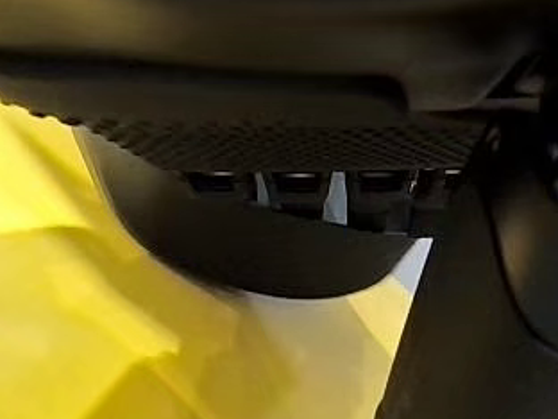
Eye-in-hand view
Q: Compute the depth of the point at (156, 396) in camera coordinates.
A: About 4.4 inches.
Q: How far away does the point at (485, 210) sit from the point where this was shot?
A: About 2.1 inches.
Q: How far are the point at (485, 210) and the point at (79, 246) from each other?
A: About 4.2 inches.
